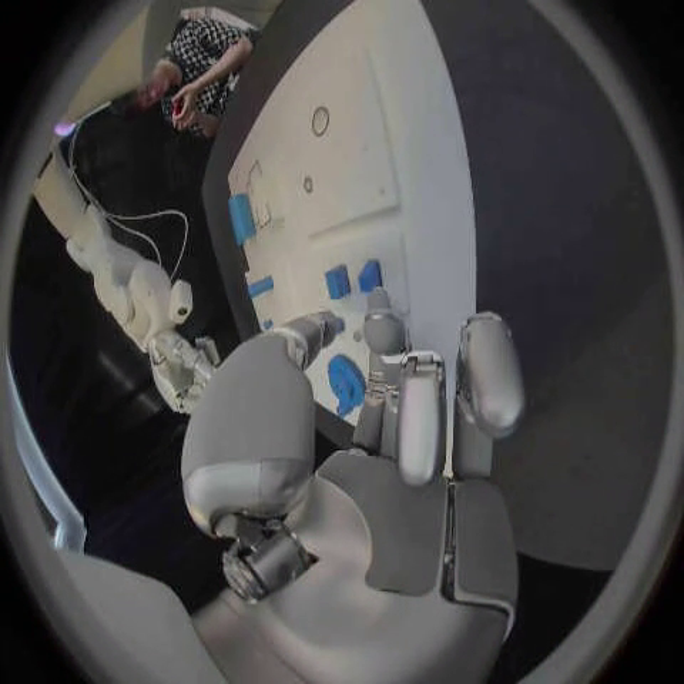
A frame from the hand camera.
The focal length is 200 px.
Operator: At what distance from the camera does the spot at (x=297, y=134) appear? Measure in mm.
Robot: About 151 mm from the camera.
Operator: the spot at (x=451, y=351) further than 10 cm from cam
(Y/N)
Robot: Y
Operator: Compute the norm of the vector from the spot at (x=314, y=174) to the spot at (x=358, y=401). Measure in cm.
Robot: Somewhere around 20.4 cm.
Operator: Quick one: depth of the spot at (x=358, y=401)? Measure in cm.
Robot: It's 22.7 cm away.
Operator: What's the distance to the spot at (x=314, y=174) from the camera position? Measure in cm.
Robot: Somewhere near 15.7 cm.
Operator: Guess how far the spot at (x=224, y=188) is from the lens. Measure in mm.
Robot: Approximately 326 mm.
